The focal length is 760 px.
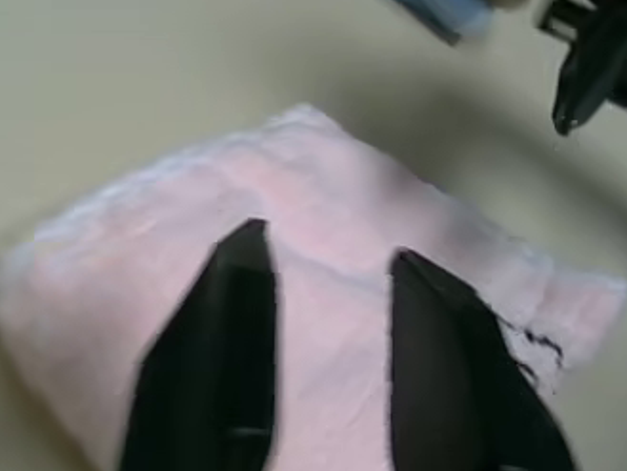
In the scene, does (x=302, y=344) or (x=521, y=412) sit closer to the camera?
(x=521, y=412)

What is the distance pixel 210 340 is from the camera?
94 mm

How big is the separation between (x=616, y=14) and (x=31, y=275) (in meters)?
0.200

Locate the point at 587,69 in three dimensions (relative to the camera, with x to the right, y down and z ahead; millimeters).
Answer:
(88, -54, 244)

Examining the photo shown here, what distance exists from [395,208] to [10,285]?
0.152m

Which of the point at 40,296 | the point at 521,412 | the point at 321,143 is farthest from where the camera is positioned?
the point at 321,143

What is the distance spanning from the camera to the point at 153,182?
10.01 inches

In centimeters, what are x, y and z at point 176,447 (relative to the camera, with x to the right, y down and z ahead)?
(-1.5, 2.3, 8.1)

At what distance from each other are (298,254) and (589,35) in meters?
0.121

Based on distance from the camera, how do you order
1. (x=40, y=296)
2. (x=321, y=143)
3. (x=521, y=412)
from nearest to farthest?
(x=521, y=412), (x=40, y=296), (x=321, y=143)

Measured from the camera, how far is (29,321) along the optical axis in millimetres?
208

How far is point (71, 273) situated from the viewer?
21.8cm

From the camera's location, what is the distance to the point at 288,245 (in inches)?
10.59

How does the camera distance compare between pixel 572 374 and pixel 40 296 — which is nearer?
pixel 40 296

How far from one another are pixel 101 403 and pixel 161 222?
6.4 centimetres

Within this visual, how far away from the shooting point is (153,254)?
0.769 ft

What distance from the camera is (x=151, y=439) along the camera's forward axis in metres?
0.082

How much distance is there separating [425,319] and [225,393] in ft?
0.116

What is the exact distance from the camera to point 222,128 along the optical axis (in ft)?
1.008

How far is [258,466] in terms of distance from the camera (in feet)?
0.277

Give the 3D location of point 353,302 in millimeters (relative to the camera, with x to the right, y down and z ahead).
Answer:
(14, 23, 267)

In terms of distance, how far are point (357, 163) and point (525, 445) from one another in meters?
0.227
